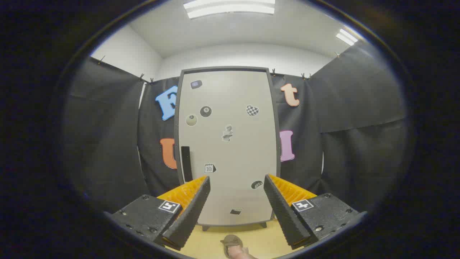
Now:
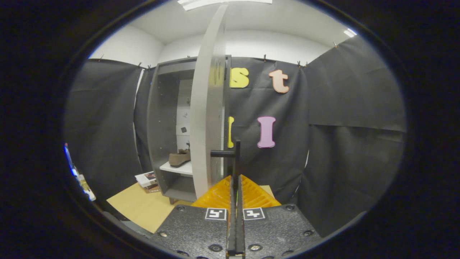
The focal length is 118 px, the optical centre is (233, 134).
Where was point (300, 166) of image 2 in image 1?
[317, 173]
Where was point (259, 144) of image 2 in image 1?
[281, 158]
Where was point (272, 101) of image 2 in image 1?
[287, 115]
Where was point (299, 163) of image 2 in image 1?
[316, 170]
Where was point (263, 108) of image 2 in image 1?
[280, 123]
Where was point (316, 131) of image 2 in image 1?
[328, 137]
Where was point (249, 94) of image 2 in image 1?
hidden
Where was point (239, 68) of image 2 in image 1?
hidden
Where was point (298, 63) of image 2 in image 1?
[302, 75]
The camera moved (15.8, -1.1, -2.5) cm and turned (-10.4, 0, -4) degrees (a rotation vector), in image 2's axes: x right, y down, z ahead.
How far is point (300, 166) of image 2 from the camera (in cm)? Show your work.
In image 1: (317, 173)
Lens distortion: too large to triangulate
Estimated depth ≈ 100.5 cm
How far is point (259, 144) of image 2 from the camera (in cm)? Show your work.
In image 1: (281, 158)
Lens distortion: too large to triangulate
Estimated depth ≈ 100.0 cm
